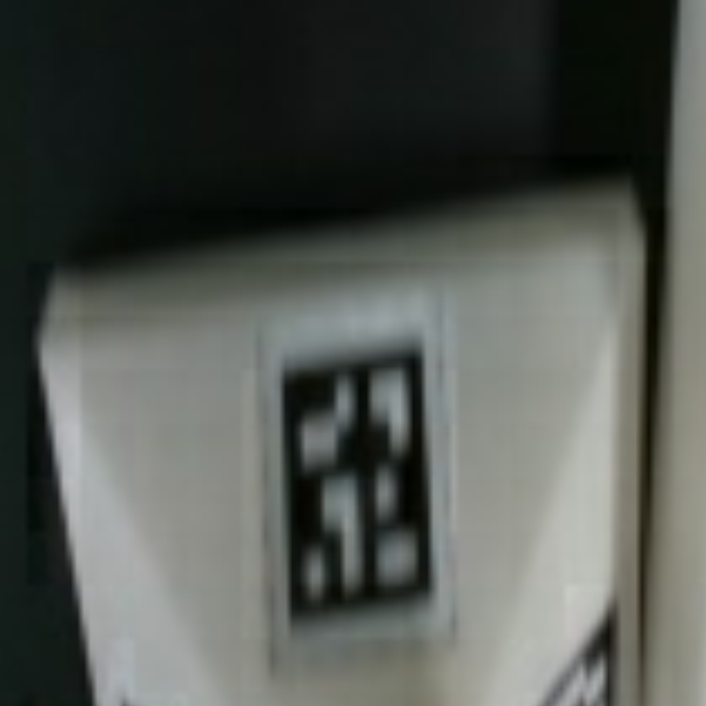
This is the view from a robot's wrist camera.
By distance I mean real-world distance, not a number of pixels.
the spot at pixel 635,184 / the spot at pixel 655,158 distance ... 4 mm
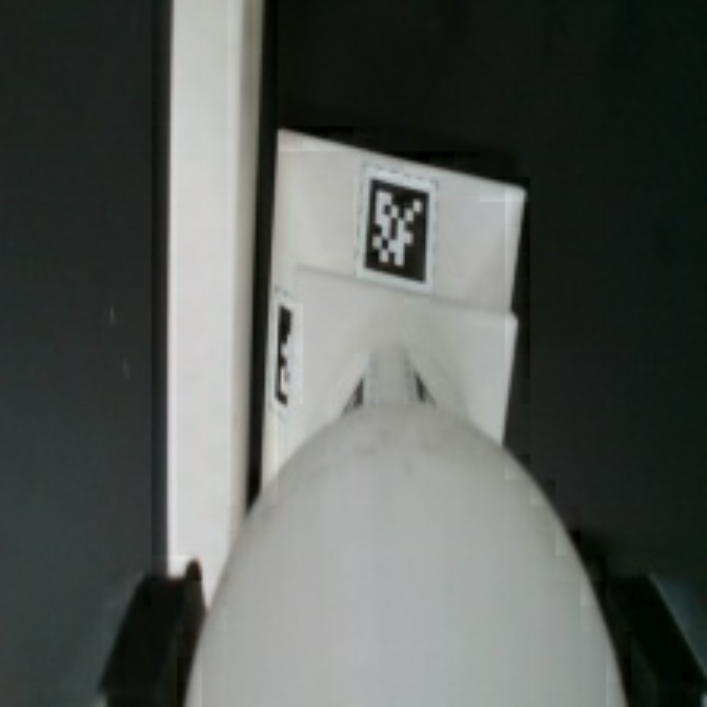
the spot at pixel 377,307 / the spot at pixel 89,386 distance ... 119 mm
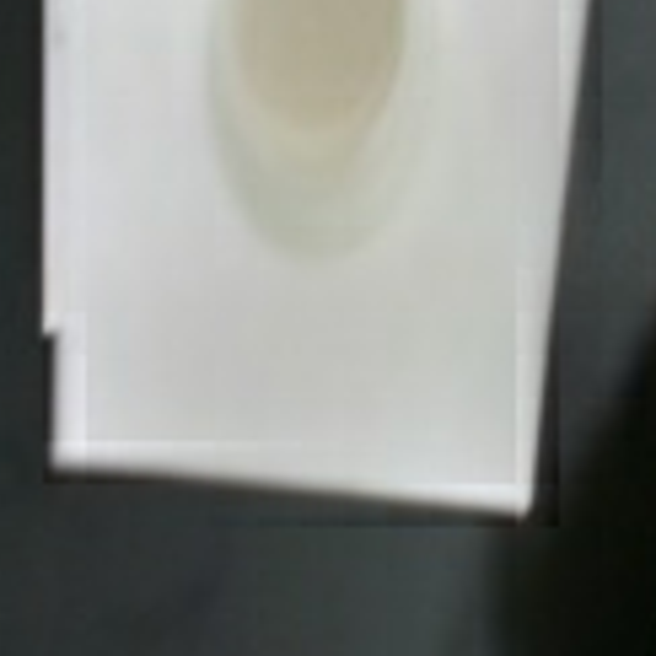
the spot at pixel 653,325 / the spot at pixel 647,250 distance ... 9 mm
